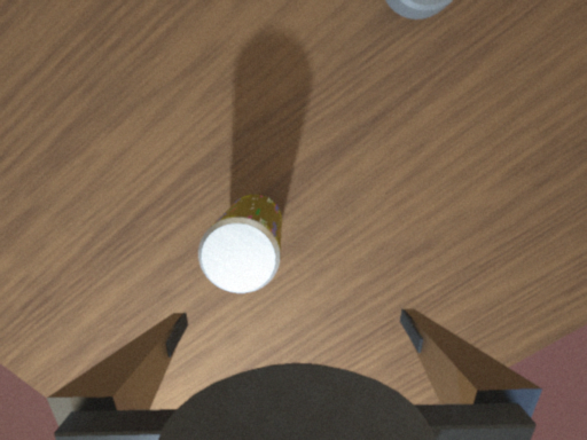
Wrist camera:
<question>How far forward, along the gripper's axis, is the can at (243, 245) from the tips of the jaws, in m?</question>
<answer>0.093 metres</answer>
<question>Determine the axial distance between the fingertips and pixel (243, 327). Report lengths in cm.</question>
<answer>20.5 centimetres</answer>
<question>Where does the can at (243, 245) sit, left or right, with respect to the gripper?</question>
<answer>Left</answer>
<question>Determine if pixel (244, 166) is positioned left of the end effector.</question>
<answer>Yep</answer>
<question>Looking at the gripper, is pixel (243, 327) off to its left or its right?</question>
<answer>Left</answer>
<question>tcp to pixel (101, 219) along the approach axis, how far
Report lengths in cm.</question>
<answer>21.0 centimetres</answer>
